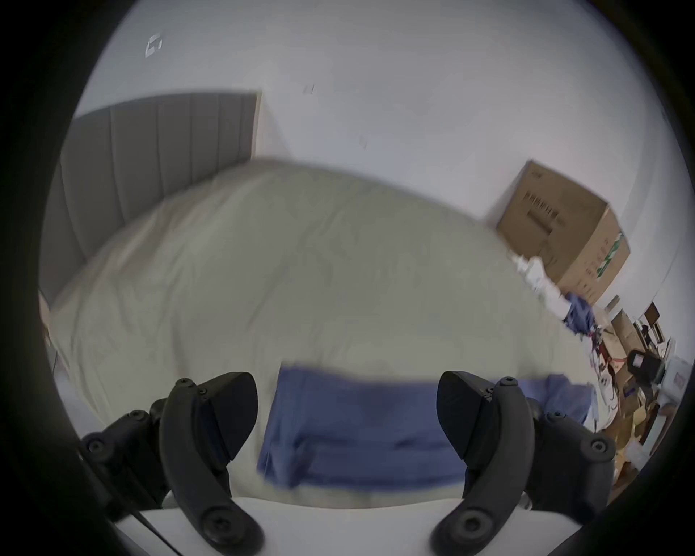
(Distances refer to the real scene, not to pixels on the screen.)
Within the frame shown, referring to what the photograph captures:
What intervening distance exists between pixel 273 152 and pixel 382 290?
1043 mm

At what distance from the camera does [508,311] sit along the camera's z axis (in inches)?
16.99

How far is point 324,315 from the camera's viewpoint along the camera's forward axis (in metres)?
0.303

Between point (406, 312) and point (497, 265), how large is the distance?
0.521 meters

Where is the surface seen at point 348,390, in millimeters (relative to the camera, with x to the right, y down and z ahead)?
(1, 137, 227)

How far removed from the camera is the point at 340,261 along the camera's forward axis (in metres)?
0.401

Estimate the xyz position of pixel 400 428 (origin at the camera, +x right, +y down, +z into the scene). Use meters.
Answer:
(0.063, 0.179, 0.198)

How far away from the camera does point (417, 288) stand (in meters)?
0.402

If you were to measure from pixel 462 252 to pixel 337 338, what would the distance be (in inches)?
20.41

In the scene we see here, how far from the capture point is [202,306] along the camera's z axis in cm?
25.2

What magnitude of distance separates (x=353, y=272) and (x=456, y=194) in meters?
0.964

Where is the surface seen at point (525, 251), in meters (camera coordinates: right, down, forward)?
(0.897, -0.138, 0.779)

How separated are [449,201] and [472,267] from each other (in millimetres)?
666

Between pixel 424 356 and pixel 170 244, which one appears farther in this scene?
pixel 170 244

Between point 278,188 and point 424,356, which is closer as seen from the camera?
point 424,356

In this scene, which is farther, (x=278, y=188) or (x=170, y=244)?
(x=278, y=188)

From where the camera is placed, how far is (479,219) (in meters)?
1.053

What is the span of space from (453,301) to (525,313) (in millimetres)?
299

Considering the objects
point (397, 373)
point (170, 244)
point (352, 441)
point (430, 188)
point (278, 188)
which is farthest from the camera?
point (430, 188)

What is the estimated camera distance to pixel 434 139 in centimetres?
81.8

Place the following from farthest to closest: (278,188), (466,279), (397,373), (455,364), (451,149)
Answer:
(451,149) → (278,188) → (466,279) → (455,364) → (397,373)

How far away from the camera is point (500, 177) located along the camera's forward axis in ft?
2.814

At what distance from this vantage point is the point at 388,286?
38.4 centimetres
